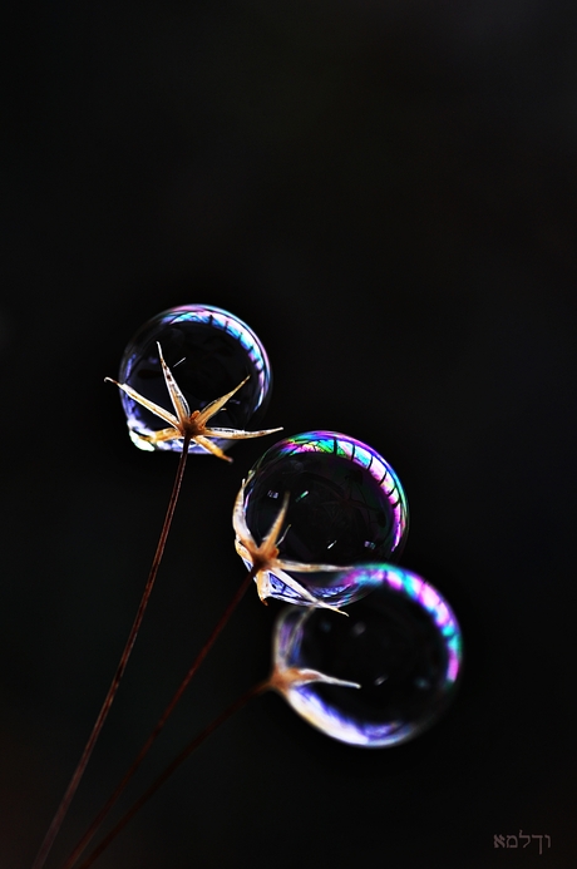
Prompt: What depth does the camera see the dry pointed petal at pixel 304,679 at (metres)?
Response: 0.092

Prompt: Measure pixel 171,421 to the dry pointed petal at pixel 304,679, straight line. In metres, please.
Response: 0.039

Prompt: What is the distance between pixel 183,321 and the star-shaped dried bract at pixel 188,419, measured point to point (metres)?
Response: 0.022

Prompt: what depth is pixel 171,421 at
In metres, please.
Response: 0.115

